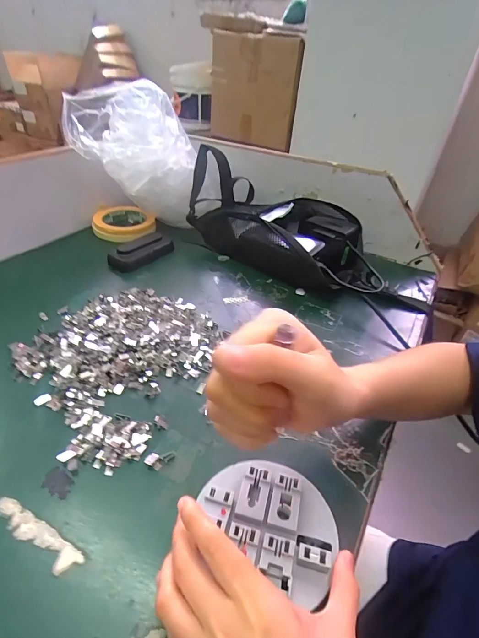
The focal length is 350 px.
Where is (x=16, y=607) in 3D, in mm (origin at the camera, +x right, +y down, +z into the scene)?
(-138, 179, 217)

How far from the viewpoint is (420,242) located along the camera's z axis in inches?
22.30

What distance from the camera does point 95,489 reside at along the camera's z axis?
0.905ft

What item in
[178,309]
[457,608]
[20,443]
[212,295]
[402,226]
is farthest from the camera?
[402,226]

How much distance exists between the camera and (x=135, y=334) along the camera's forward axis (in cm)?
39.1

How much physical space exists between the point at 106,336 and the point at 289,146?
159.9 centimetres

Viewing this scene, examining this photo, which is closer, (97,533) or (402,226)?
(97,533)

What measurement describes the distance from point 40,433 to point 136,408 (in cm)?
8.2

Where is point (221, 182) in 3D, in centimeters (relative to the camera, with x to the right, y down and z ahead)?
(-3.1, -23.6, 60.6)

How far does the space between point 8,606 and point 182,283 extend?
1.258 ft

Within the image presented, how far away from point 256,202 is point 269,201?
0.118 ft

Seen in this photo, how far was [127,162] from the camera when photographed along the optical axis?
509 mm

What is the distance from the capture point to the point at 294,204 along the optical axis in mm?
541

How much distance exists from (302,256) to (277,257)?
46mm

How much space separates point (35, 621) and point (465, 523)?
2.481 feet

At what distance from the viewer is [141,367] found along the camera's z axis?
1.221 feet

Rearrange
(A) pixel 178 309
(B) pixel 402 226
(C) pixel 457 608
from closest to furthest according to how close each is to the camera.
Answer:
(C) pixel 457 608, (A) pixel 178 309, (B) pixel 402 226

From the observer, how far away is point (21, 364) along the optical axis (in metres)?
0.37

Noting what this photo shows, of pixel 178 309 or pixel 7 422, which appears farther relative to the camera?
pixel 178 309

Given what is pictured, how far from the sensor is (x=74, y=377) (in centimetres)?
35.0

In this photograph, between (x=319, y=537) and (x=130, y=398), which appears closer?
(x=319, y=537)

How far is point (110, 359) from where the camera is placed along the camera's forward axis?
0.37 meters

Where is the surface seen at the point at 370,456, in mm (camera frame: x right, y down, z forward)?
(117, 123, 314)
